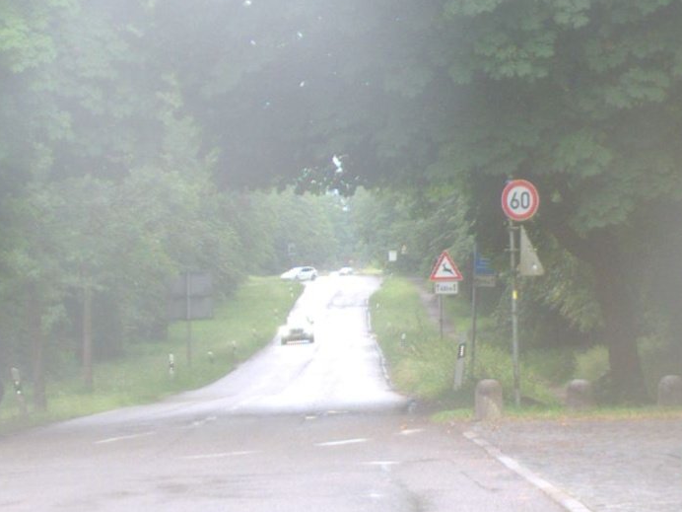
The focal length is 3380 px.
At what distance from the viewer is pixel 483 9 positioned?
1984 inches

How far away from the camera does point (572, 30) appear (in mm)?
49811

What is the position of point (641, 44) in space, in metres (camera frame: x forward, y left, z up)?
(51.16, -4.54, 3.17)

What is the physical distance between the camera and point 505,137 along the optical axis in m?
51.4

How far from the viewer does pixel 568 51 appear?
49729 millimetres

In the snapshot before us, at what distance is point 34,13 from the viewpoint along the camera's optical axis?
165 feet

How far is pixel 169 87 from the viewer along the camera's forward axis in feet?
175

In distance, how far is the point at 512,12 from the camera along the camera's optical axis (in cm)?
5035

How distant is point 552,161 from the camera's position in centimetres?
5511

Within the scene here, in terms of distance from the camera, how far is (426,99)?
5226cm
